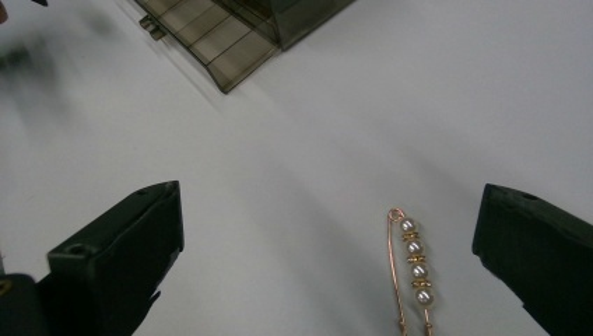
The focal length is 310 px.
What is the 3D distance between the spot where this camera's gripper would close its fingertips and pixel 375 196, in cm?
8.3

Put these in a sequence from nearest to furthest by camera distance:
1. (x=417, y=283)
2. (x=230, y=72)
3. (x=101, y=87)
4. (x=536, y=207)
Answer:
(x=536, y=207)
(x=417, y=283)
(x=230, y=72)
(x=101, y=87)

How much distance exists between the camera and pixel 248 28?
0.283 m

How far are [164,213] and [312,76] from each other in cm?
19.0

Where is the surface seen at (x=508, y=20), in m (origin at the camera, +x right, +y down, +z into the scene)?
(0.160, -0.111, 0.227)

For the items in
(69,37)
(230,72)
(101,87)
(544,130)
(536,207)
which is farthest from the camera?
(69,37)

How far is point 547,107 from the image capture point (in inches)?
7.40

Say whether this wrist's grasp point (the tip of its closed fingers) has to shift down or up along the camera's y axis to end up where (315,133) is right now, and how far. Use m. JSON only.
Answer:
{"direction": "up", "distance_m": 0.031}

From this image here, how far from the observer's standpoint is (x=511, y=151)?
0.591ft

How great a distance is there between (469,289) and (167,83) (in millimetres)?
274

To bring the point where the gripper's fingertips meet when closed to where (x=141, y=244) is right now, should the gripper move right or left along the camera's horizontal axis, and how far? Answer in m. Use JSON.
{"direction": "left", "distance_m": 0.043}

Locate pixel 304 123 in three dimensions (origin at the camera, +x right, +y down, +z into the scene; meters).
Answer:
(0.006, -0.032, 0.222)

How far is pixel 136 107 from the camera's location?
26.8 centimetres

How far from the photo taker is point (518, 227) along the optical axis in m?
0.072

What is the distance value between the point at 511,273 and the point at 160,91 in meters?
0.279

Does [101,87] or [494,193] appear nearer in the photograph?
[494,193]

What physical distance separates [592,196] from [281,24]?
8.87 inches

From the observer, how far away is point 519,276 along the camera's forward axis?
73mm

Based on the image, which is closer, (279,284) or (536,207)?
(536,207)

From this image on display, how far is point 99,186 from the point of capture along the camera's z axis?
23.4cm

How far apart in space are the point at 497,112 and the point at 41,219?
1.099 ft

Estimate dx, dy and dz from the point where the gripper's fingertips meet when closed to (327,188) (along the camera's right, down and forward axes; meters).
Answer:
(0.012, 0.006, 0.082)

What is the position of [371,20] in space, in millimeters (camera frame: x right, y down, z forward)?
(64, -126, 259)

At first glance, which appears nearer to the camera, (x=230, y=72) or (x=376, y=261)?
(x=376, y=261)

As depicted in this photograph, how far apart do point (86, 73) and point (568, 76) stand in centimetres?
40.7

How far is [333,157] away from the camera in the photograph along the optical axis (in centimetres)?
20.4

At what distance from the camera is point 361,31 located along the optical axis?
25.5 cm
